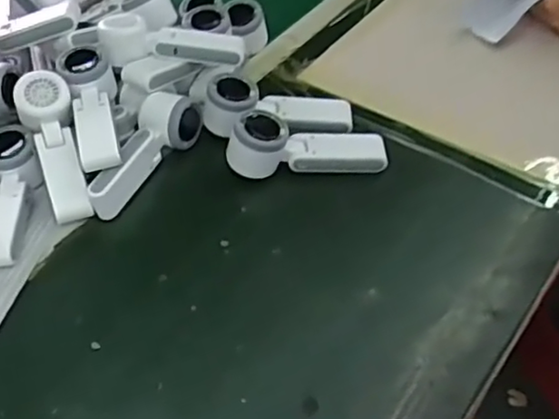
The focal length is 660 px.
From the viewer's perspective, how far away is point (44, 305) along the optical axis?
603 millimetres

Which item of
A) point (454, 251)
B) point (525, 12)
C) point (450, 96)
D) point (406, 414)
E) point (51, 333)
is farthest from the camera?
point (450, 96)

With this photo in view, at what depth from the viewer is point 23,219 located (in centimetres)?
66.9

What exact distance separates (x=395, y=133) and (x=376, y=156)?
43 mm

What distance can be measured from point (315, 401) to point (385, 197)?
23.8 cm

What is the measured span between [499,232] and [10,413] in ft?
1.53

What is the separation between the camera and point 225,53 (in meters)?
0.73

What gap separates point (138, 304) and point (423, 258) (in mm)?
277

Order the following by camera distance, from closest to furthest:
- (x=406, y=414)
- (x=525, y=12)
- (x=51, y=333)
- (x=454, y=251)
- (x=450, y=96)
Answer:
(x=406, y=414) < (x=51, y=333) < (x=454, y=251) < (x=525, y=12) < (x=450, y=96)

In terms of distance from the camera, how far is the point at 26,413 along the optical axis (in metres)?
0.53

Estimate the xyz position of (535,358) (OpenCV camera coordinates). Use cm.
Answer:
(46.1, 26.9, 121.3)

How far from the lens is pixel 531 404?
127.1 centimetres

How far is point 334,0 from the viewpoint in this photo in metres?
0.93

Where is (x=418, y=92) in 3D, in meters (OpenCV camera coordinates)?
(0.195, -0.165, 0.934)

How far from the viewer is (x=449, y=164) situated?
68.6cm

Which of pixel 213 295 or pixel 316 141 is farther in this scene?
pixel 316 141

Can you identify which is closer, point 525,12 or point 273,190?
point 273,190

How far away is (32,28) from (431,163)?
1.574 ft

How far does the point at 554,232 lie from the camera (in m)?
0.64

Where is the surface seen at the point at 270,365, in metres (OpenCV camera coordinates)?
(-0.007, 0.130, 0.551)

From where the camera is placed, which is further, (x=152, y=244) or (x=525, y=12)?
(x=525, y=12)

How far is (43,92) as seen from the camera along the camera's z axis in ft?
2.23

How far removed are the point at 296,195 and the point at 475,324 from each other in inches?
8.76
